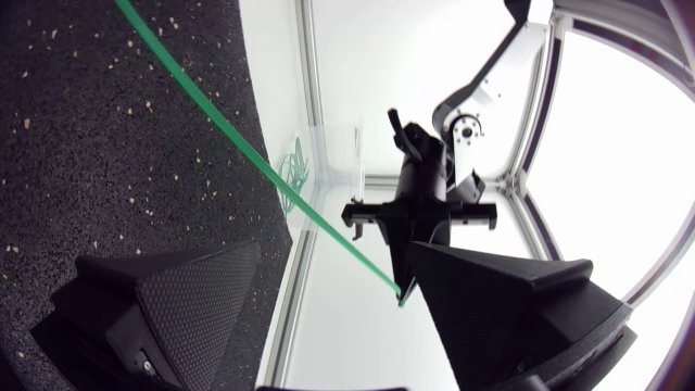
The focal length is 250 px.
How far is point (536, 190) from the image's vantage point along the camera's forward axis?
646 millimetres

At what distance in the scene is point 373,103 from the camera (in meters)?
0.741

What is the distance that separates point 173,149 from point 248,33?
24.8cm

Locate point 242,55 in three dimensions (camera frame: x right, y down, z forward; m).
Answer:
(-0.136, -0.182, 0.302)

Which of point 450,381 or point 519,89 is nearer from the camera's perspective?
point 450,381

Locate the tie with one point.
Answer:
[235,137]

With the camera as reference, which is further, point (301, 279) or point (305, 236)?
point (305, 236)

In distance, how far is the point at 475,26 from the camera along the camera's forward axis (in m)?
0.527

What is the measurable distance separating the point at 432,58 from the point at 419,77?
75 millimetres

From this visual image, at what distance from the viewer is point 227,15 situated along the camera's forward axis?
243 mm

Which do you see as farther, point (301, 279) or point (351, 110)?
point (351, 110)

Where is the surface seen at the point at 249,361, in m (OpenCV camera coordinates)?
(-0.147, 0.297, 0.314)

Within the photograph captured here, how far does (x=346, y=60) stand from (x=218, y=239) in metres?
0.601

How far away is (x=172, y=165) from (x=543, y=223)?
95.0cm

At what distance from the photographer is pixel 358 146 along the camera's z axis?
0.503m

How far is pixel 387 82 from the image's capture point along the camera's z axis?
0.689 metres

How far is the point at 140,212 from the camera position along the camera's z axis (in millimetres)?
155

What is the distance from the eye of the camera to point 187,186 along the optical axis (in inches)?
8.60
